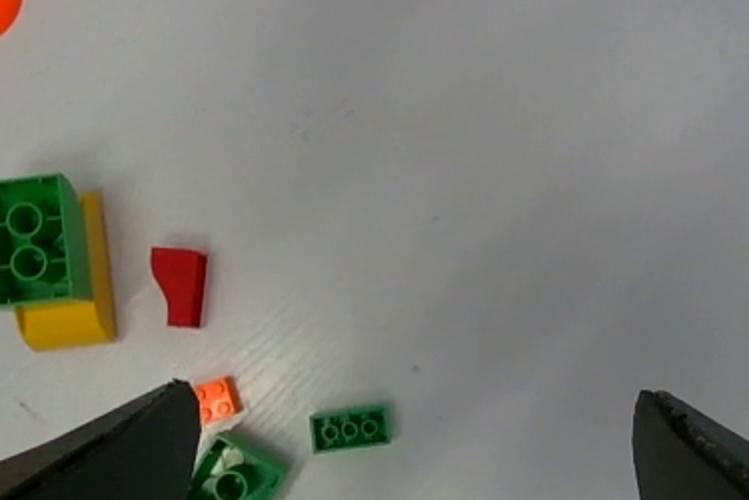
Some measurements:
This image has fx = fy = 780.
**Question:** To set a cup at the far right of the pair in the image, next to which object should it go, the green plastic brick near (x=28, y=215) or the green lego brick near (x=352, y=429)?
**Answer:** the green lego brick

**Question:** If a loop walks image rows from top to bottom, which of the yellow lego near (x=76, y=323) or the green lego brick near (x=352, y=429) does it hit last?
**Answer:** the green lego brick

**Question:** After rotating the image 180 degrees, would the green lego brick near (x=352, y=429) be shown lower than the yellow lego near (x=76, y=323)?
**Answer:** no

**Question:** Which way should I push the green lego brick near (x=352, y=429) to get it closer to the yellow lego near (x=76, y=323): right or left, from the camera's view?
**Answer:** left

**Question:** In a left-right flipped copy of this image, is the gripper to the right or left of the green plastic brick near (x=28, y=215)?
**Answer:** left

